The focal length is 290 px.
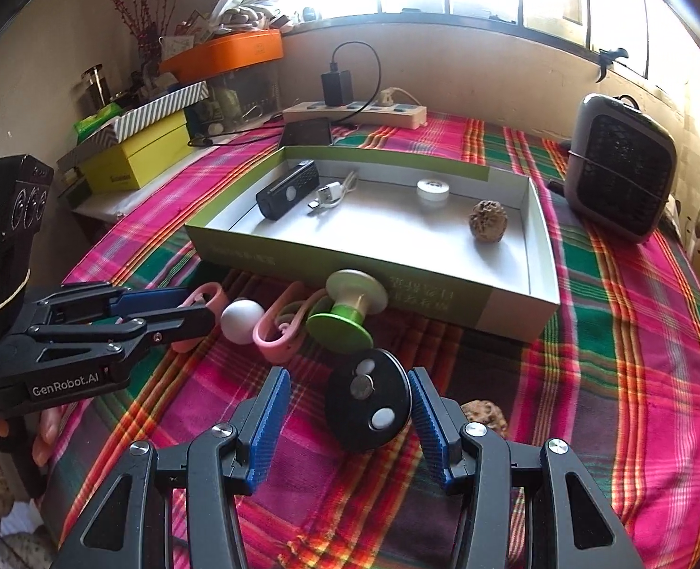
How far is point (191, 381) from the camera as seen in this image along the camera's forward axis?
0.14 metres

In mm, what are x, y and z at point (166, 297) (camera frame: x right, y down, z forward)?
(-120, 7, 162)

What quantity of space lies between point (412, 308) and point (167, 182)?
0.41 m

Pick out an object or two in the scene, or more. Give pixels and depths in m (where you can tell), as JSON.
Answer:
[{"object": "grey heater", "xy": [620, 168]}, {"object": "black disc", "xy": [368, 400], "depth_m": 0.108}]

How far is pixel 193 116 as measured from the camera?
516mm

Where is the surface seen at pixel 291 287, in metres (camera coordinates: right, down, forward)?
(-0.033, 0.001, 0.161)

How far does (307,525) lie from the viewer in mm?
89

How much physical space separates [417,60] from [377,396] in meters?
0.60

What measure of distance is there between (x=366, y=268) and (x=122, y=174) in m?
0.49

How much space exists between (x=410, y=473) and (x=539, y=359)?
0.09 meters

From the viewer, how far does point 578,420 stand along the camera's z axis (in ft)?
0.34

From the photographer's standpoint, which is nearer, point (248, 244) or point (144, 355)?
point (144, 355)

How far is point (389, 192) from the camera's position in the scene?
0.822 feet

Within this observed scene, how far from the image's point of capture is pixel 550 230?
0.21m

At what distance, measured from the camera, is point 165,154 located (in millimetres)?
400

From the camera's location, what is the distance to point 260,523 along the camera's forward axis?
8.9cm

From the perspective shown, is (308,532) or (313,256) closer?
(308,532)

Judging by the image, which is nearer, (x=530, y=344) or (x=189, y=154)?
(x=530, y=344)
